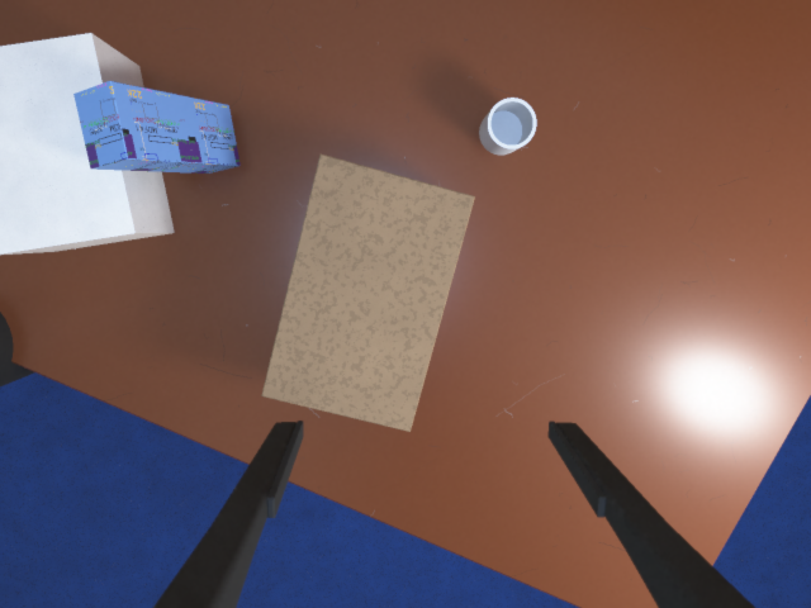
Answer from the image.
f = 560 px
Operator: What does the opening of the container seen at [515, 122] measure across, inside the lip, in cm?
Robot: 3.0 cm
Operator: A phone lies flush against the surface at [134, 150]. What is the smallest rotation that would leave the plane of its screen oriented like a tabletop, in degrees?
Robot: 64 degrees
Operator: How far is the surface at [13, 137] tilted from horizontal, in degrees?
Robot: 0 degrees
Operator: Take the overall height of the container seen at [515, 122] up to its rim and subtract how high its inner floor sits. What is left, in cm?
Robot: 3.0 cm
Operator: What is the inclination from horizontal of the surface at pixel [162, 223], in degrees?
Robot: 90 degrees
